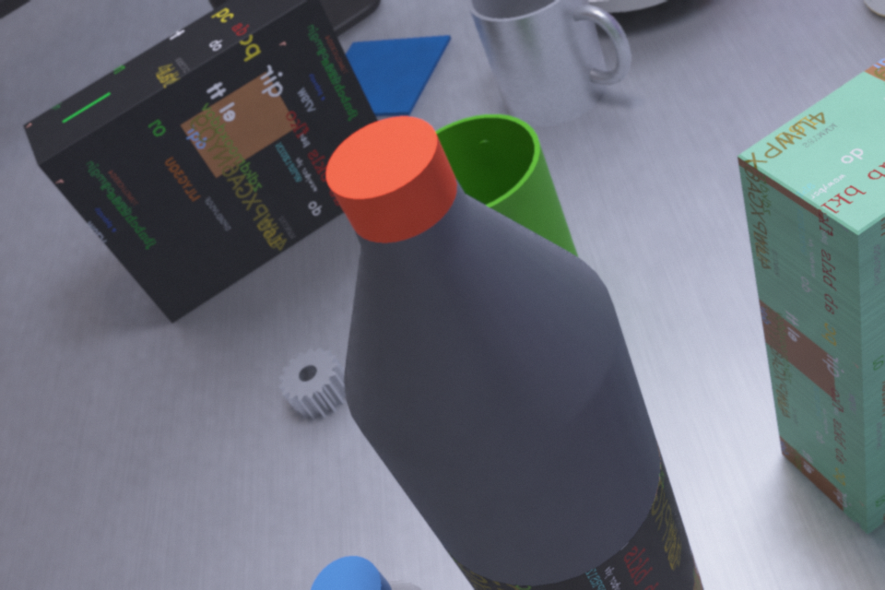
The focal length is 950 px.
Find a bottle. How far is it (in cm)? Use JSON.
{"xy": [499, 383], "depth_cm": 25.8}
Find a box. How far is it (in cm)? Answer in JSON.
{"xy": [208, 147], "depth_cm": 65.6}
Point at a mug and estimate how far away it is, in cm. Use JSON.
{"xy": [548, 56], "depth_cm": 68.0}
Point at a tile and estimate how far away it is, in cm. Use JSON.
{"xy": [395, 70], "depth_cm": 84.1}
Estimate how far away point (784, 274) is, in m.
0.367
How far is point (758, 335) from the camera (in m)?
0.542
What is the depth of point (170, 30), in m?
1.053
